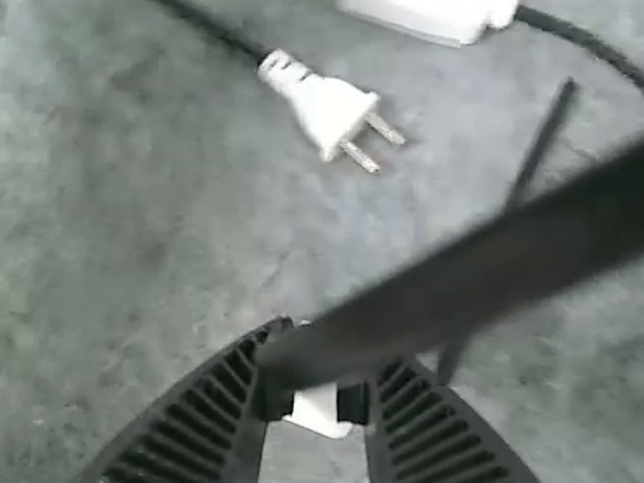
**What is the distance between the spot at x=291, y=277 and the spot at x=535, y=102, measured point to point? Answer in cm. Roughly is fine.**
~10 centimetres.

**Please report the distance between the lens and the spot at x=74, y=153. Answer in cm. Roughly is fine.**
~22 centimetres.

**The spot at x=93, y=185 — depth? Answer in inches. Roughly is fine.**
~9 inches.

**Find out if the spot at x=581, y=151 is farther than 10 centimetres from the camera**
Yes.

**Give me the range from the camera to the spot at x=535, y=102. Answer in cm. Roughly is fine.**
~21 centimetres.

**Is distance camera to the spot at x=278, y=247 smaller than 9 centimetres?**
No.

